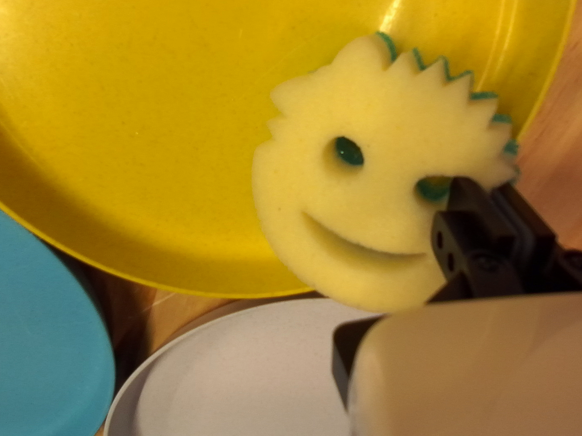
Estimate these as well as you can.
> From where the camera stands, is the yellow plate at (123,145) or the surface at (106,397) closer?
The yellow plate at (123,145) is closer to the camera.
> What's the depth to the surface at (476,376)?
Roughly 6.5 cm from the viewpoint.
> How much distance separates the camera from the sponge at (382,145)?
Maybe 14.9 cm.
